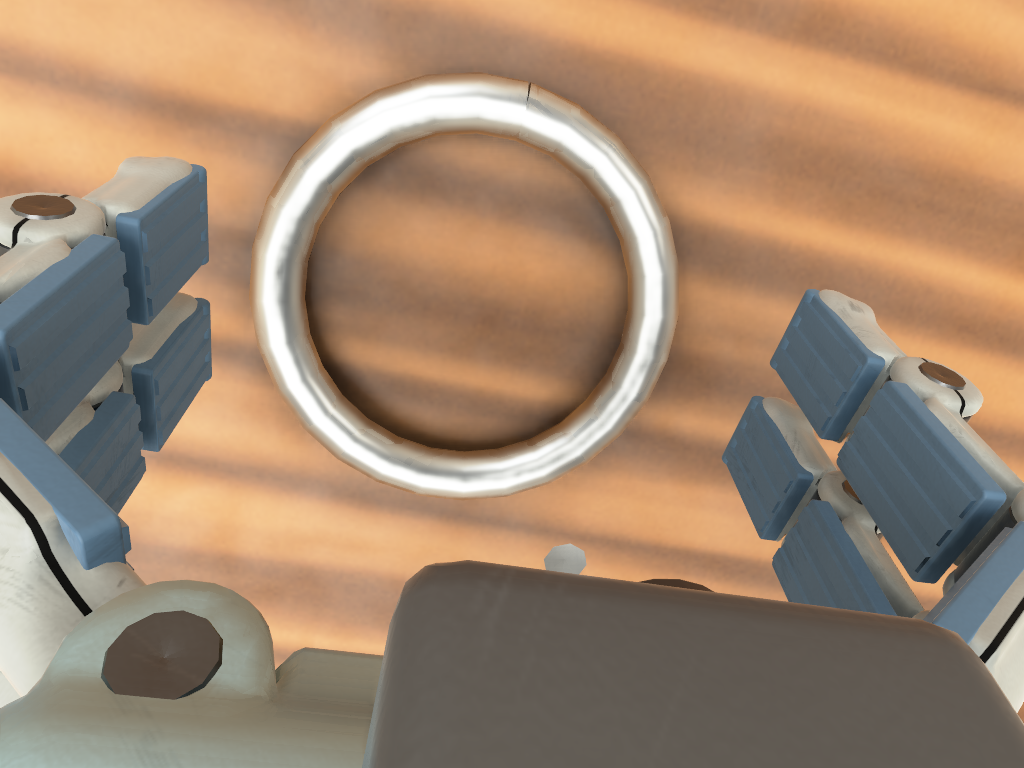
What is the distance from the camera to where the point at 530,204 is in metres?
0.18

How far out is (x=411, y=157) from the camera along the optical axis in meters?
0.18

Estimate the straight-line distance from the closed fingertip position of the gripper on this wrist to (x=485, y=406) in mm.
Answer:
55

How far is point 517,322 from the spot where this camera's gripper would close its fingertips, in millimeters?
46

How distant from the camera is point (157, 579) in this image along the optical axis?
20.9 cm

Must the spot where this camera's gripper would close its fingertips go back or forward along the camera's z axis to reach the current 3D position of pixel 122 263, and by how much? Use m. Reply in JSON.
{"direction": "back", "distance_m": 0.049}

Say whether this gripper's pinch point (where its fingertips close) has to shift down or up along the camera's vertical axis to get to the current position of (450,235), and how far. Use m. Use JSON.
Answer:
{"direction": "up", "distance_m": 0.028}

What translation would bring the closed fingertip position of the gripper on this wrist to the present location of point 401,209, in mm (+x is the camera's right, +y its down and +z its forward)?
(-27, -35, 33)

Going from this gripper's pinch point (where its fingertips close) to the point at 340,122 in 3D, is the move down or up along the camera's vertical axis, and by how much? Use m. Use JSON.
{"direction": "up", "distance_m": 0.050}

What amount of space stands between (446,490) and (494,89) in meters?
0.10

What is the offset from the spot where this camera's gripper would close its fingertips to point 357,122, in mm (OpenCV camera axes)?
(-34, -50, 14)

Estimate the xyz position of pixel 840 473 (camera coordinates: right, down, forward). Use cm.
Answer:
(6.6, 1.8, 14.0)

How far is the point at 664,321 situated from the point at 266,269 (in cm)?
10.3

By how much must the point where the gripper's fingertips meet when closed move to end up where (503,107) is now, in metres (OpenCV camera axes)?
(0.000, -0.054, 0.015)

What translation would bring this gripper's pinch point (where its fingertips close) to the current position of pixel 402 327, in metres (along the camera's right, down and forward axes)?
(-0.028, -0.004, 0.043)

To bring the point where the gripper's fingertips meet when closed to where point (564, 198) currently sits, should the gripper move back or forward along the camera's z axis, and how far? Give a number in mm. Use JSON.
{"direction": "forward", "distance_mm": 36}

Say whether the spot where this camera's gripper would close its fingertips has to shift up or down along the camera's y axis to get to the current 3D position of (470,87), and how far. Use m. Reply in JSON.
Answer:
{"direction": "up", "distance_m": 0.058}

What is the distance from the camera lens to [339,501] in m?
0.21

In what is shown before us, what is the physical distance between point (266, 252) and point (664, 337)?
0.10 meters

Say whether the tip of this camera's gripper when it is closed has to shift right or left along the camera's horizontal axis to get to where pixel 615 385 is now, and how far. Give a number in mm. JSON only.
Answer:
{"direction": "right", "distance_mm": 31}
